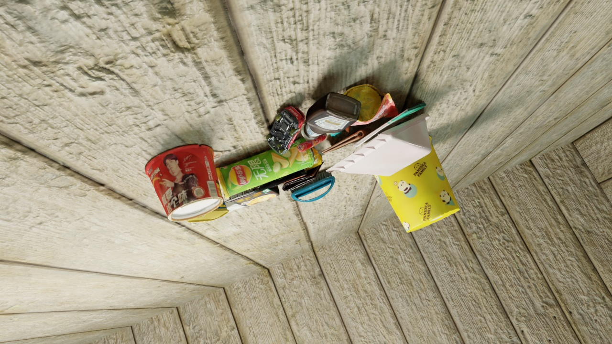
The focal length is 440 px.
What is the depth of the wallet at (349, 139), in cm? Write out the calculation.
Opposite edges: (324, 154), (367, 128)
Physical span across the line of sight: about 12.6 cm
Apparent span = sqrt((367 - 324)^2 + (154 - 128)^2) = 50 px
Distance from the camera = focal length * physical span / apparent span = 440 * 12.6 / 50 = 110.9 cm
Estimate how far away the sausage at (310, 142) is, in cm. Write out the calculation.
Opposite edges: (297, 149), (327, 135)
Physical span across the line of sight: about 7.3 cm
Apparent span = sqrt((327 - 297)^2 + (149 - 135)^2) = 33 px
Distance from the camera = focal length * physical span / apparent span = 440 * 7.3 / 33 = 97.3 cm
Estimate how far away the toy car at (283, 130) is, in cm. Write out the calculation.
Opposite edges: (297, 107), (275, 152)
Physical span across the line of sight: about 9.8 cm
Apparent span = sqrt((297 - 275)^2 + (152 - 107)^2) = 50 px
Distance from the camera = focal length * physical span / apparent span = 440 * 9.8 / 50 = 86.2 cm
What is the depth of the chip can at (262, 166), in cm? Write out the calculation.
Opposite edges: (220, 186), (316, 150)
Physical span across the line of sight: about 23.0 cm
Apparent span = sqrt((316 - 220)^2 + (186 - 150)^2) = 103 px
Distance from the camera = focal length * physical span / apparent span = 440 * 23.0 / 103 = 98.3 cm
